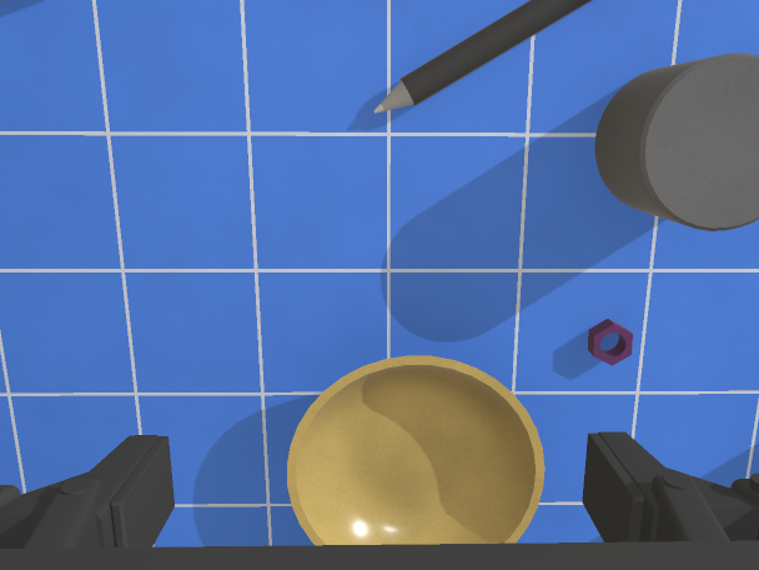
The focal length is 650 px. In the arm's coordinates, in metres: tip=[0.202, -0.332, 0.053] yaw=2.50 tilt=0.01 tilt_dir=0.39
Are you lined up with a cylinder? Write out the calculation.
Cylinder: pixel (707, 140)
Spot straight below the gripper: (381, 337)
Gap right in the picture ≈ 0.085 m
Gap up in the picture ≈ 0.067 m
Picture right, in the arm's axes = (cos(yaw), sin(yaw)) = (cos(2.50), sin(2.50)) = (-0.801, 0.598)
Picture up, in the arm's axes = (-sin(yaw), cos(yaw)) = (-0.598, -0.801)
Move = gap right × picture right + gap up × picture up = 0.085 × (-0.801, 0.598) + 0.067 × (-0.598, -0.801) = (-0.108, -0.003) m
New position = tip + move = (0.202, -0.332) + (-0.108, -0.003) = (0.094, -0.335) m
Length of the move = √((-0.108)² + (-0.003)²) = 0.108 m
Lined up (within 0.02 m)? 0.108 ≥ 0.02, so no
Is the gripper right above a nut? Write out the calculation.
Nut: pixel (614, 353)
Spot straight below the gripper: (381, 337)
Gap right in the picture ≈ 0.080 m
Gap up in the picture ≈ -0.004 m
Picture right, in the arm's axes = (cos(yaw), sin(yaw)) = (cos(2.50), sin(2.50)) = (-0.801, 0.598)
Picture up, in the arm's axes = (-sin(yaw), cos(yaw)) = (-0.598, -0.801)
Move = gap right × picture right + gap up × picture up = 0.080 × (-0.801, 0.598) + (-0.004) × (-0.598, -0.801) = (-0.062, 0.051) m
New position = tip + move = (0.202, -0.332) + (-0.062, 0.051) = (0.140, -0.281) m
Length of the move = √((-0.062)² + 0.051²) = 0.080 m
Lined up (within 0.02 m)? 0.080 ≥ 0.02, so no
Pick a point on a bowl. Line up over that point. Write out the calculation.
Bowl: pixel (416, 458)
Spot straight below the gripper: (381, 337)
Gap right in the picture ≈ 0.012 m
Gap up in the picture ≈ -0.043 m
Picture right, in the arm's axes = (cos(yaw), sin(yaw)) = (cos(2.50), sin(2.50)) = (-0.801, 0.598)
Picture up, in the arm's axes = (-sin(yaw), cos(yaw)) = (-0.598, -0.801)
Move = gap right × picture right + gap up × picture up = 0.012 × (-0.801, 0.598) + (-0.043) × (-0.598, -0.801) = (0.016, 0.042) m
New position = tip + move = (0.202, -0.332) + (0.016, 0.042) = (0.218, -0.290) m
Length of the move = √(0.016² + 0.042²) = 0.045 m
Lined up to begin with (within 0.02 m)? 0.045 ≥ 0.02, so no
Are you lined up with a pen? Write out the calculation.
Pen: pixel (477, 51)
Spot straight below the gripper: (381, 337)
Gap right in the picture ≈ 0.028 m
Gap up in the picture ≈ 0.091 m
Picture right, in the arm's axes = (cos(yaw), sin(yaw)) = (cos(2.50), sin(2.50)) = (-0.801, 0.598)
Picture up, in the arm's axes = (-sin(yaw), cos(yaw)) = (-0.598, -0.801)
Move = gap right × picture right + gap up × picture up = 0.028 × (-0.801, 0.598) + 0.091 × (-0.598, -0.801) = (-0.077, -0.056) m
New position = tip + move = (0.202, -0.332) + (-0.077, -0.056) = (0.125, -0.388) m
Length of the move = √((-0.077)² + (-0.056)²) = 0.095 m
Lined up (within 0.02 m)? 0.095 ≥ 0.02, so no
